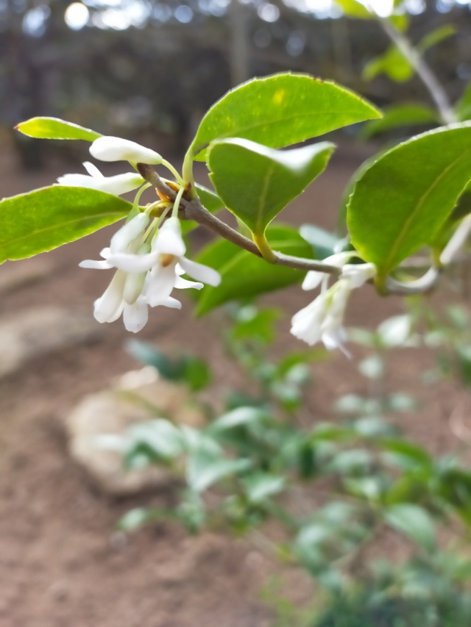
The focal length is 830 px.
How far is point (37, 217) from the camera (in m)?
0.170
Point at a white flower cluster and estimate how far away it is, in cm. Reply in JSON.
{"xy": [137, 245], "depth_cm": 17.2}
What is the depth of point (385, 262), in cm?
19.8
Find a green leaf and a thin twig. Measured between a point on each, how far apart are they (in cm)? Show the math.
Green leaf: at (280, 112), depth ≈ 17.0 cm
Thin twig: at (226, 229), depth ≈ 16.6 cm
Offset in the image plane ≈ 2.7 cm
Depth offset = 17.0 - 16.6 = 0.4 cm
Straight-line distance = √(offset in the image plane² + depth offset²) = √(2.7² + 0.4²) = 2.7 cm
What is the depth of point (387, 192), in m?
0.178
